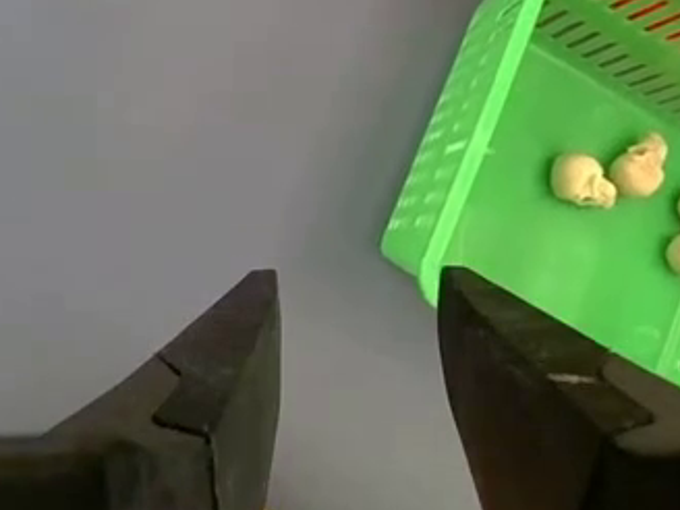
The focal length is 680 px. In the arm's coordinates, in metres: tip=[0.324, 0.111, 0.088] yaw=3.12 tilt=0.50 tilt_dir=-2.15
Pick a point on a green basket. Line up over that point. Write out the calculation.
Green basket: pixel (672, 220)
Where the gripper would land: (239, 282)
Error right in the image ≈ 0.161 m
Error up in the image ≈ 0.020 m
Image right, in the arm's axes = (cos(yaw), sin(yaw)) = (cos(3.12), sin(3.12)) = (-1.000, 0.022)
Image up, in the arm's axes = (-sin(yaw), cos(yaw)) = (-0.022, -1.000)
Move = error right × image right + error up × image up = 0.161 × (-1.000, 0.022) + 0.020 × (-0.022, -1.000) = (-0.161, -0.016) m
New position = tip + move = (0.324, 0.111) + (-0.161, -0.016) = (0.163, 0.095) m
Length of the move = √((-0.161)² + (-0.016)²) = 0.162 m
Lined up before the move (within 0.02 m)? 0.162 ≥ 0.02, so no
